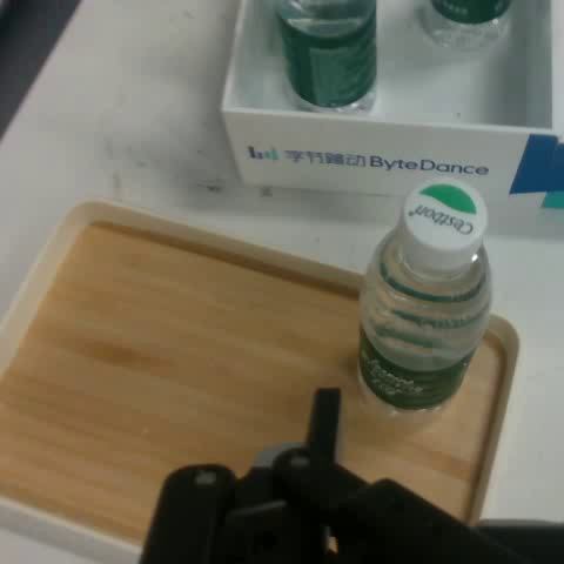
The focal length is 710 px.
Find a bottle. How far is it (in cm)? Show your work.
Position in the image: (423, 311)
Edge pixels: (361, 293), (491, 298)
Span in the image = √((491 - 361)² + (298 - 293)²) = 130 px
Actual span ≈ 5.8 cm
Distance from the camera = focal length · actual span / span in the image = 710 · 5.8 / 130 = 31.7 cm
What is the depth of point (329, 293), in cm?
44.7
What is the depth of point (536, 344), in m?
0.437
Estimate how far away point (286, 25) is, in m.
0.408
